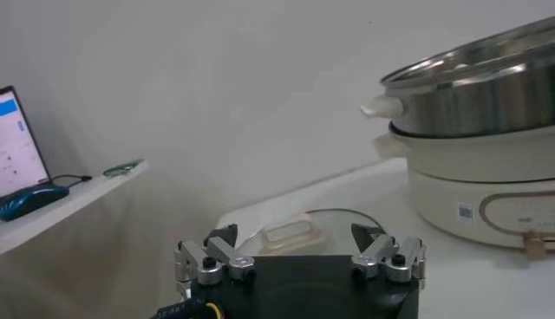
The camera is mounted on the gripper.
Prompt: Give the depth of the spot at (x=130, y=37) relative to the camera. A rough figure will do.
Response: 67 centimeters

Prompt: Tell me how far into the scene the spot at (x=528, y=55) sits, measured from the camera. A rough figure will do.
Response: 25 centimeters

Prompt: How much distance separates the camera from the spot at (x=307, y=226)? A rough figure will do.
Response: 44 centimeters

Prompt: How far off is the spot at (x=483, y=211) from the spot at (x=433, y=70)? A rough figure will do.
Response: 26 centimeters

